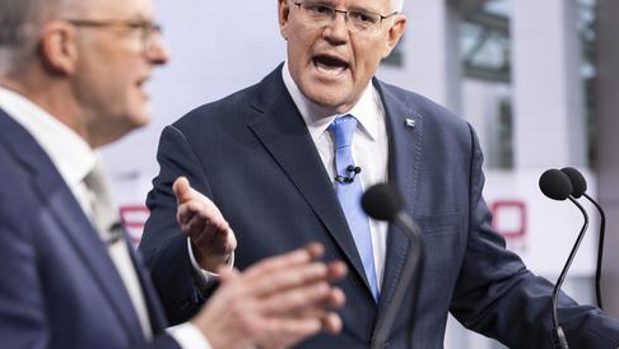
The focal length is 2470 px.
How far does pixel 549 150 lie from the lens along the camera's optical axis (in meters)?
9.03

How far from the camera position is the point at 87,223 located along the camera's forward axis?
2.95 metres

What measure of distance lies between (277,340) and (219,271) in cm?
127

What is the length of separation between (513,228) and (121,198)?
1.51 meters

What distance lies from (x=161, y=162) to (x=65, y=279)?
1893mm

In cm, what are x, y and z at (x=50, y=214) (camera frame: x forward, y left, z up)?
(286, 30, -5)

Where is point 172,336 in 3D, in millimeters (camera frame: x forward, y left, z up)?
(2818, 156, -185)

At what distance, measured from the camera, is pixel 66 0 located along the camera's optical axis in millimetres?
2921

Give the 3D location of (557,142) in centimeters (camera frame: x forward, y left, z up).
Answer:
(904, -91, 12)

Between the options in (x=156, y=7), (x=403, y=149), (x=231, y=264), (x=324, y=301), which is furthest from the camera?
(x=156, y=7)

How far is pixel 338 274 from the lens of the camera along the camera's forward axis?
2746mm

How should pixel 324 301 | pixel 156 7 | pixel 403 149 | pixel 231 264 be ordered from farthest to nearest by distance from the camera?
pixel 156 7 > pixel 403 149 > pixel 231 264 > pixel 324 301

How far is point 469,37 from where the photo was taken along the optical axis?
887 centimetres

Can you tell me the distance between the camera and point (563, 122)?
9.06 metres

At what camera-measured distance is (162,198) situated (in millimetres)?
4525

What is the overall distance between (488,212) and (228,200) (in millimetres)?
687

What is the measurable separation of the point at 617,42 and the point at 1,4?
6.46 metres

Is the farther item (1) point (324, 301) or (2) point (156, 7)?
(2) point (156, 7)

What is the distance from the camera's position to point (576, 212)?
9029 millimetres

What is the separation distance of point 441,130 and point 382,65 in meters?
3.71

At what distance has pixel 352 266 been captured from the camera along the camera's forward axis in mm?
4542

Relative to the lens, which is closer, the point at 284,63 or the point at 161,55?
the point at 161,55
